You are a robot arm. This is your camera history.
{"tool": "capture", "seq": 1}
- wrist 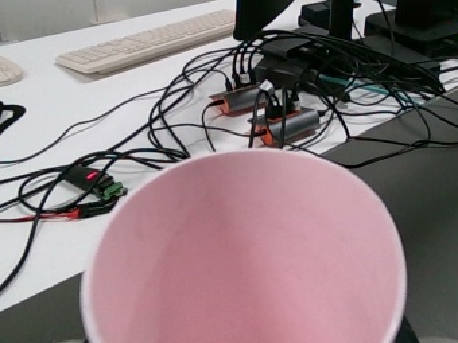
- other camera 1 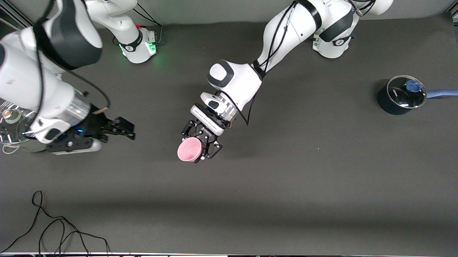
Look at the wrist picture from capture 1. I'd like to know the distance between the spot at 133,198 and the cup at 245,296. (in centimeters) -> 5.3 cm
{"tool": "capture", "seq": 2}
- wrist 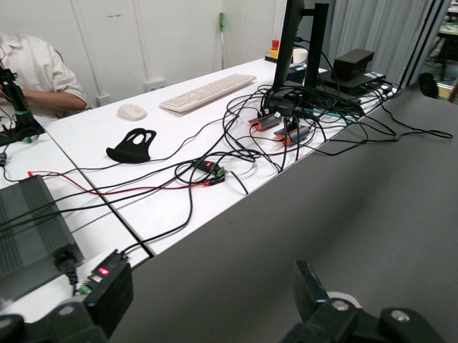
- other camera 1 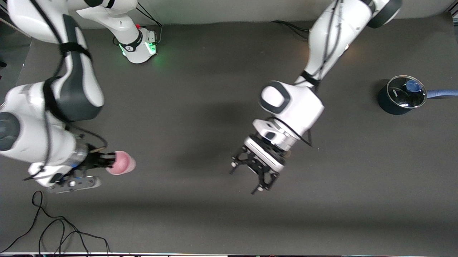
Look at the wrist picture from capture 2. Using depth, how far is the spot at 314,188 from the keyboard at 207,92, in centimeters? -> 62.1 cm
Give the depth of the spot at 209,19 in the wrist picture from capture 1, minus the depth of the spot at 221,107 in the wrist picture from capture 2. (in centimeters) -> 17.2 cm
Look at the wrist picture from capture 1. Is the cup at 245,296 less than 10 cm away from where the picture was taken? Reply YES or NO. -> NO
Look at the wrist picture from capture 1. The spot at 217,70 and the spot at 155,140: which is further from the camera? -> the spot at 217,70
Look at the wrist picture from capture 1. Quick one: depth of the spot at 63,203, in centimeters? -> 67.3 cm
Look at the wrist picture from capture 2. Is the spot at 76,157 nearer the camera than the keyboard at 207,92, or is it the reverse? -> the spot at 76,157
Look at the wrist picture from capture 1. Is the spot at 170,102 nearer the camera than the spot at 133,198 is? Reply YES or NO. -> NO
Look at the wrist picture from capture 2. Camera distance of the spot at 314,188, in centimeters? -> 65.6 cm
